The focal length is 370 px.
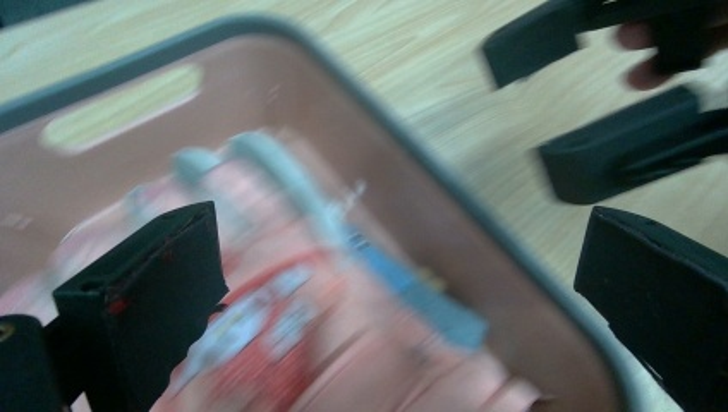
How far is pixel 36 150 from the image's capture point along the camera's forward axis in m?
0.187

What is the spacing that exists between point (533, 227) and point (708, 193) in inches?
6.06

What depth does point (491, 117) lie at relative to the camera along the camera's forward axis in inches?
11.91

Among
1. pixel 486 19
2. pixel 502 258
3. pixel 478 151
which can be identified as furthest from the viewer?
pixel 486 19

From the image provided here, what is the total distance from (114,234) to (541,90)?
1.107ft

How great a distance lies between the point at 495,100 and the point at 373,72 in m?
0.105

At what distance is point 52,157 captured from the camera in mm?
193

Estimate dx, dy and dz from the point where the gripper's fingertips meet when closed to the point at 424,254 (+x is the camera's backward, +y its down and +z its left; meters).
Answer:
(-0.105, 0.021, -0.026)

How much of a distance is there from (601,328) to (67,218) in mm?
283

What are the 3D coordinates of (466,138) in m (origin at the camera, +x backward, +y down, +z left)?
(-0.291, -0.053, -0.080)

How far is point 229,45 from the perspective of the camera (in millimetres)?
211

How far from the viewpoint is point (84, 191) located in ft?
0.716

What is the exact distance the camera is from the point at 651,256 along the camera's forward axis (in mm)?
70

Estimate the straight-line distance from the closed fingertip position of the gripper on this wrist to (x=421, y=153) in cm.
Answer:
7.9

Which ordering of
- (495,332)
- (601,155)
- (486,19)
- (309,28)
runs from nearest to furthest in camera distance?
(601,155)
(495,332)
(309,28)
(486,19)

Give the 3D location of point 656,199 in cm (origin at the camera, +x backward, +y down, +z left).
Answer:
(-28.0, -0.5, -22.2)

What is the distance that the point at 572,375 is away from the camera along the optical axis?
6.41 inches

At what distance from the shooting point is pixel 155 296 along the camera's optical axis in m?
0.068

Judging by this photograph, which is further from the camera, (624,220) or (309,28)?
(309,28)

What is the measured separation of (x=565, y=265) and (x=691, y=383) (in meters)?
0.201

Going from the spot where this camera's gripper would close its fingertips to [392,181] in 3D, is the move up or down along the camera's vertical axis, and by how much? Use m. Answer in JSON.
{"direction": "up", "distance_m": 0.022}

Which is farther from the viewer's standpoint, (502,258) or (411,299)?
(411,299)

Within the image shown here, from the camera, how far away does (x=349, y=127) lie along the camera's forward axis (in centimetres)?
21.8

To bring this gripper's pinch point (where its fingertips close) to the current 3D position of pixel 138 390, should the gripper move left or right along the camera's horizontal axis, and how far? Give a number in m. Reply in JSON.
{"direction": "left", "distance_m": 0.048}

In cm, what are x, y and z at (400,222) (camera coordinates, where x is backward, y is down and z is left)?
(-22.3, 0.9, -2.2)

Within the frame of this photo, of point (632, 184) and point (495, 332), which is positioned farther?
point (495, 332)

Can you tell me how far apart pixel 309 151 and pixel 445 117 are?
0.113 m
